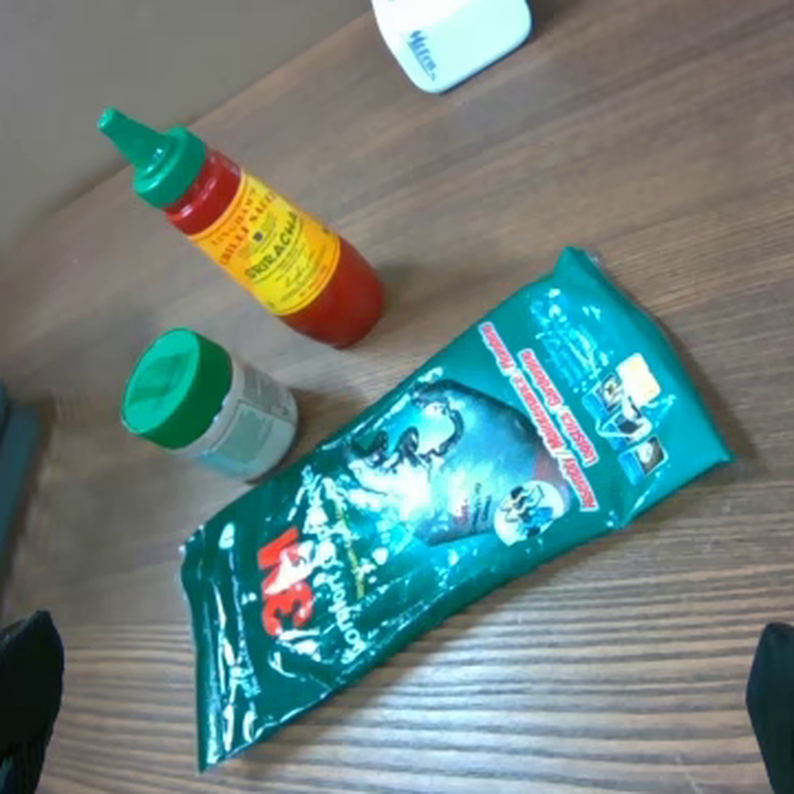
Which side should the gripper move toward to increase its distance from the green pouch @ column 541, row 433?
left
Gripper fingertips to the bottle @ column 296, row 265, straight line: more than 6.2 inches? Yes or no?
yes
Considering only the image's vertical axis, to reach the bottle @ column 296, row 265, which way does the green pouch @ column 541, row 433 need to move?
up
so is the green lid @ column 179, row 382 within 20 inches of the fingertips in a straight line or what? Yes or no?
yes
